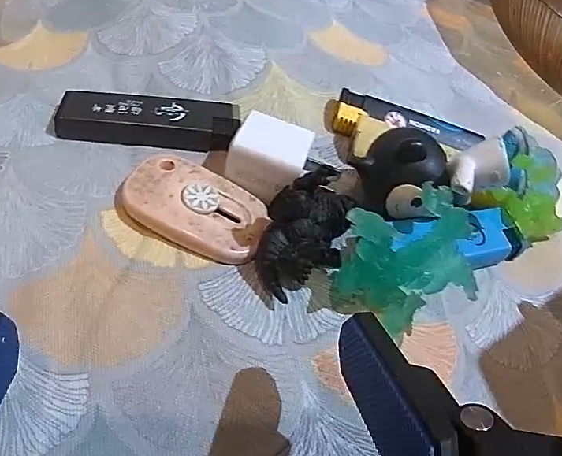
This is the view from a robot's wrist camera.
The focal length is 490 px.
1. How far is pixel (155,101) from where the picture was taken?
About 20.0 cm
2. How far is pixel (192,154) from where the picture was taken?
About 19.8 cm
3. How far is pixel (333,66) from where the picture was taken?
About 26.3 cm
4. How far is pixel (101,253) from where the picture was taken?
About 15.6 cm
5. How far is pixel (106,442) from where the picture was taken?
About 11.7 cm
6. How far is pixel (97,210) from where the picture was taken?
About 16.7 cm
